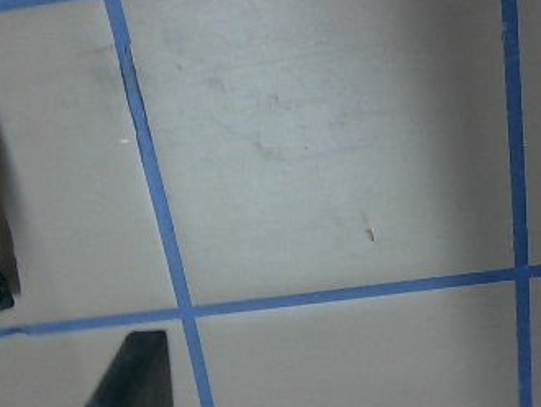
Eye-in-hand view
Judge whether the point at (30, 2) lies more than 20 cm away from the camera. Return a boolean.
True
